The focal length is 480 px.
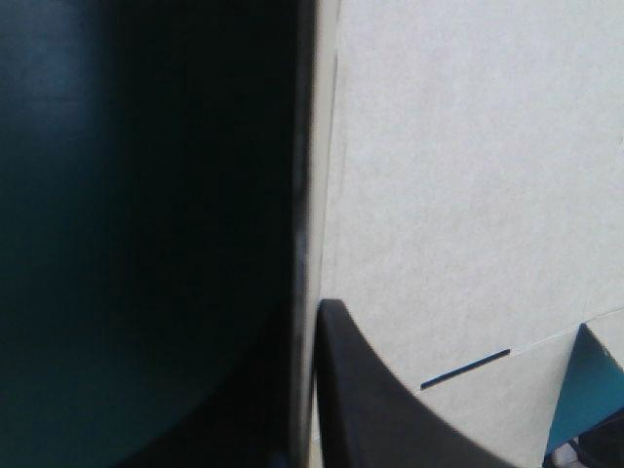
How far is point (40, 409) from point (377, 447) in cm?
11.8

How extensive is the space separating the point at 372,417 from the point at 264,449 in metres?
0.017

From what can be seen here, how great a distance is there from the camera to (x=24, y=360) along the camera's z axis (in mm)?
132

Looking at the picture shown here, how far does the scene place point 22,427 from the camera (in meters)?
0.138

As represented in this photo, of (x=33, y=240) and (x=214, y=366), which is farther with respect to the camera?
(x=214, y=366)

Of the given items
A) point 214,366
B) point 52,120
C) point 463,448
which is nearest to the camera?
point 463,448

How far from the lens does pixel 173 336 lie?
6.07 inches

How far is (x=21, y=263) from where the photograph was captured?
4.94 inches

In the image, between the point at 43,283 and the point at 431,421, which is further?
the point at 43,283

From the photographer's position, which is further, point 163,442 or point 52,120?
point 52,120

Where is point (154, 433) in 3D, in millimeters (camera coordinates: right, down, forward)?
(-51, 74, 161)

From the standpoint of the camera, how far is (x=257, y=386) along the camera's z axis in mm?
79

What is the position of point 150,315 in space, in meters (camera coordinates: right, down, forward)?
(-0.048, 0.032, 0.148)

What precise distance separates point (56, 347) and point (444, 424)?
112mm

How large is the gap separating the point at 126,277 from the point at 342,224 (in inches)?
3.05

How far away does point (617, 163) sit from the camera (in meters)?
0.260

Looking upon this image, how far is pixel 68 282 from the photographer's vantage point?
0.133 m

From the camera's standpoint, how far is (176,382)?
16.0 cm

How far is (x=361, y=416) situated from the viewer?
7.0 cm

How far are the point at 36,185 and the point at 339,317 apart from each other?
0.082 metres

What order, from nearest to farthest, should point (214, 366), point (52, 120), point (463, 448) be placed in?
point (463, 448) → point (52, 120) → point (214, 366)

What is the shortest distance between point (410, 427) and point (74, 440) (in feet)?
0.403

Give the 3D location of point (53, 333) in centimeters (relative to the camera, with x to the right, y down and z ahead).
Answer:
(-7.0, 3.4, 13.4)
